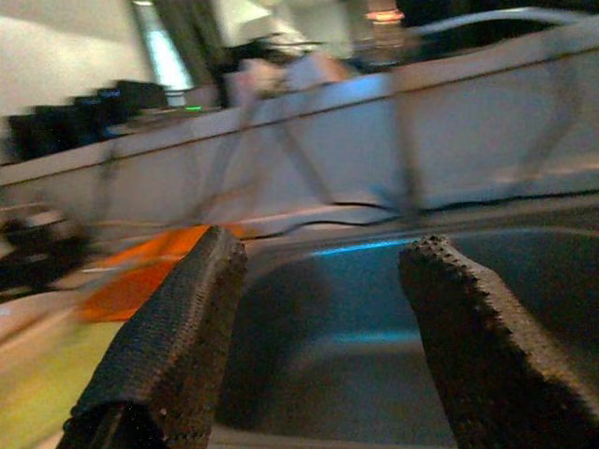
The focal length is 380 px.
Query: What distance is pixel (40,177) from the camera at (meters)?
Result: 0.792 m.
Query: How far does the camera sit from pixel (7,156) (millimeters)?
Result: 838 mm.
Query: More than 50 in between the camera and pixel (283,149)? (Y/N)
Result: N.
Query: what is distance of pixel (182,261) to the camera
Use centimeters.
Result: 8.3 cm.
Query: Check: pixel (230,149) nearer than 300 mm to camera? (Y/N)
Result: N.
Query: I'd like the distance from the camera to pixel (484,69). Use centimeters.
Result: 49.4 cm.
